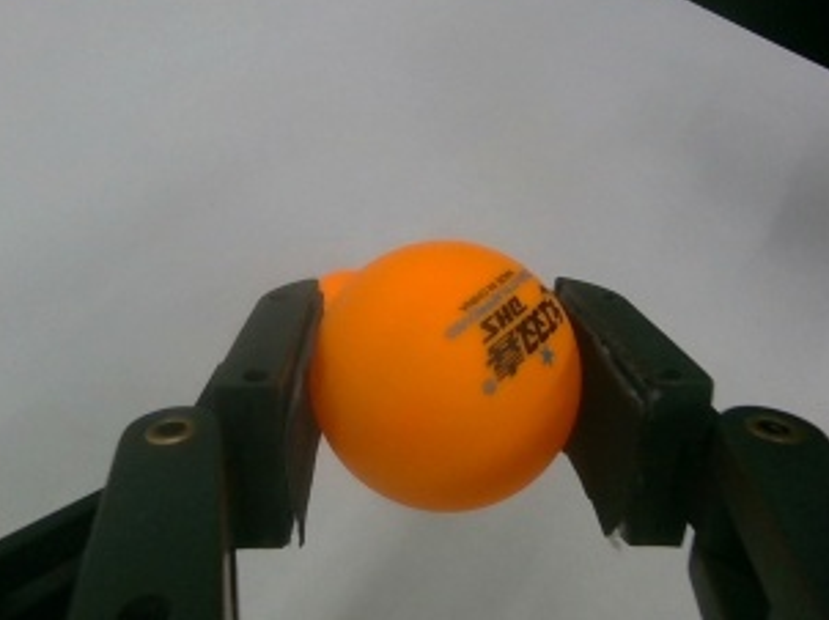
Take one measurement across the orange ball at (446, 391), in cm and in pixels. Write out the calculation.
Actual span ≈ 3.2 cm
Endpoints: (446, 242), (446, 508)
Apparent span = 508 − 242 = 266 px
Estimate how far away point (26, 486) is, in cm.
17.1
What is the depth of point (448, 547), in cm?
18.3
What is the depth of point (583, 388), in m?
0.08
